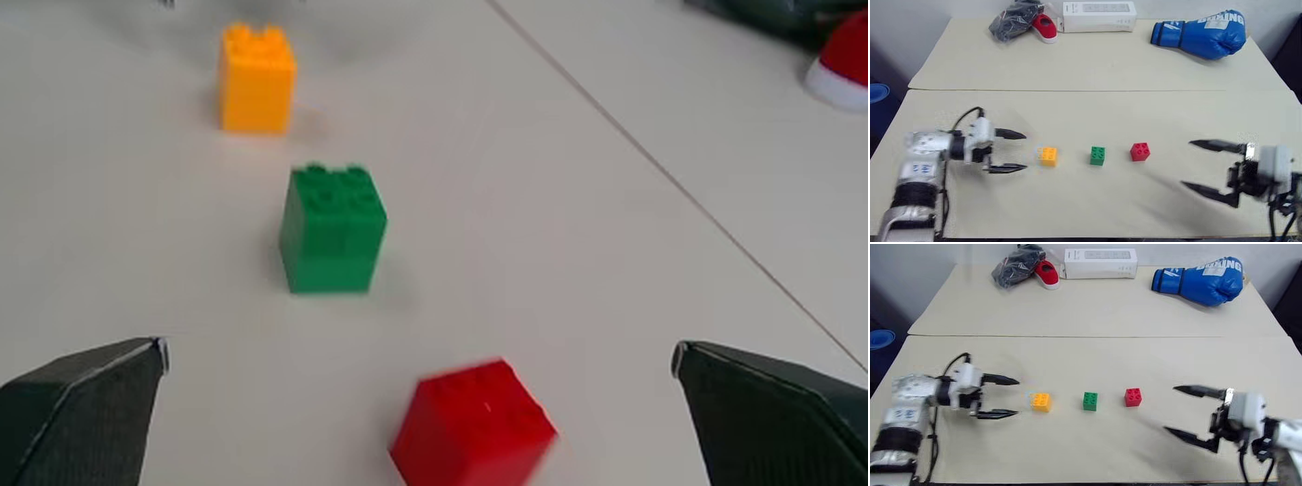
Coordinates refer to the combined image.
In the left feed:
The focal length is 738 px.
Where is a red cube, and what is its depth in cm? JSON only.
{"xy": [473, 441], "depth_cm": 19.7}
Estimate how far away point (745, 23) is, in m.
0.647
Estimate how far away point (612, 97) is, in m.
0.467
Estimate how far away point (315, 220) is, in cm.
25.2
